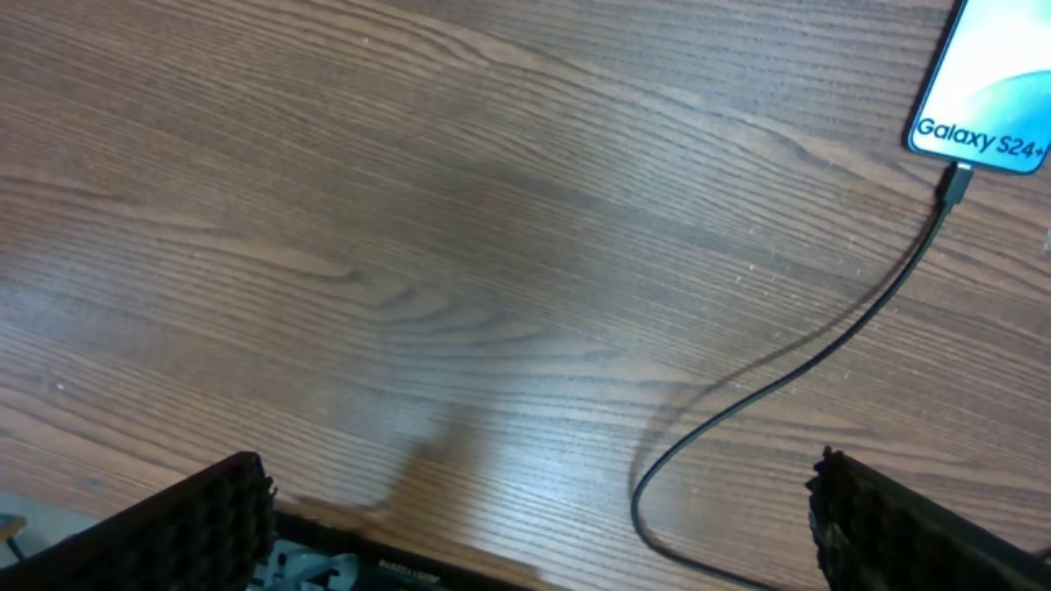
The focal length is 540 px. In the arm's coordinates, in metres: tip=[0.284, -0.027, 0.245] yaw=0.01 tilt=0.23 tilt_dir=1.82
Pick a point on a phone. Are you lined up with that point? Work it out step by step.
Phone: at (982, 112)
Going straight down, the gripper lands at: (548, 259)
Error right in the picture ≈ 0.242 m
Error up in the picture ≈ 0.091 m
Picture right, in the arm's axes = (cos(yaw), sin(yaw)) = (cos(0.01), sin(0.01)) = (1.000, 0.010)
Picture up, in the arm's axes = (-sin(yaw), cos(yaw)) = (-0.010, 1.000)
Move = error right × picture right + error up × picture up = 0.242 × (1.000, 0.010) + 0.091 × (-0.010, 1.000) = (0.241, 0.093) m
Goal = tip + move = (0.284, -0.027) + (0.241, 0.093) = (0.525, 0.066) m
Distance to move = √(0.241² + 0.093²) = 0.258 m
Lined up (within 0.02 m)? 0.258 ≥ 0.02, so no
